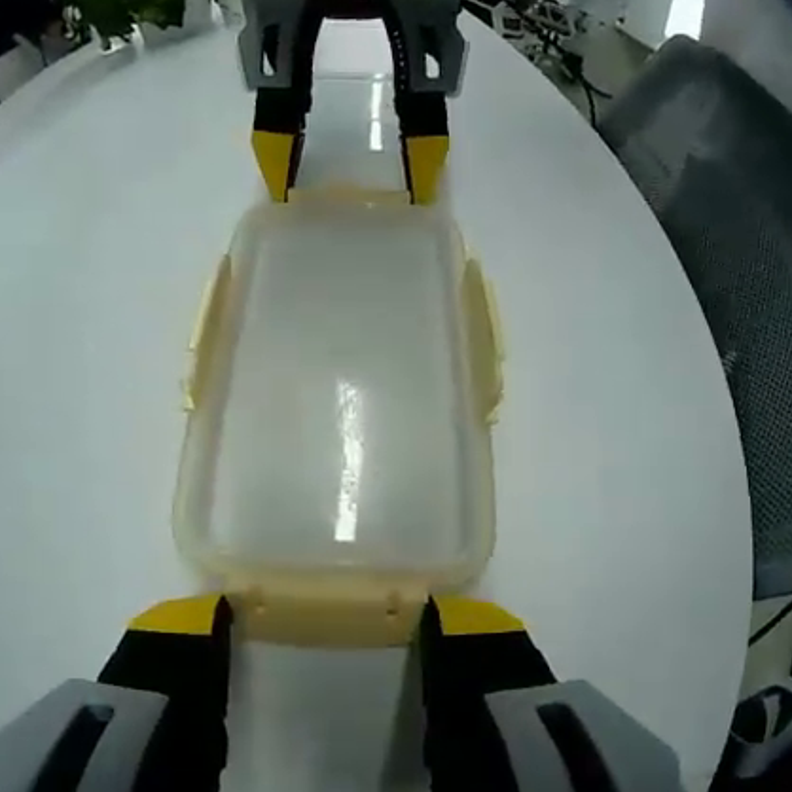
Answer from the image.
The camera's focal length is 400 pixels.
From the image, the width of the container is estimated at 0.117m.
